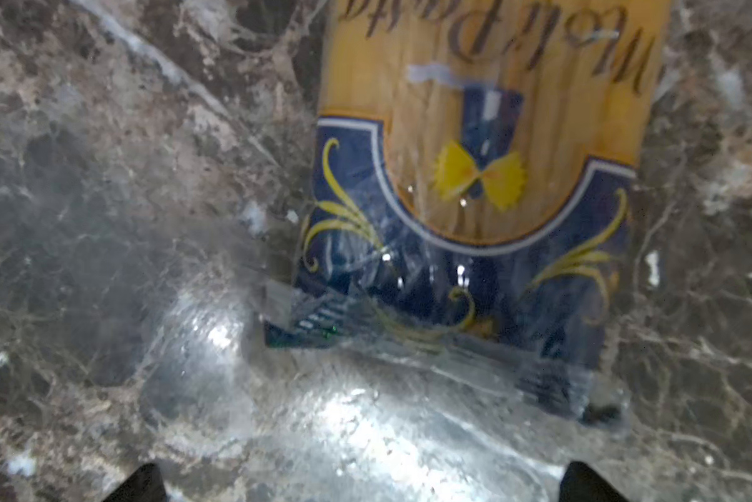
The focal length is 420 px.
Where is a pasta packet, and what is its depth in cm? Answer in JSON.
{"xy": [501, 0], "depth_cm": 8.1}
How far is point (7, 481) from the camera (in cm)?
13.2
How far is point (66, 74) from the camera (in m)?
0.115
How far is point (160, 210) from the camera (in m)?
0.120
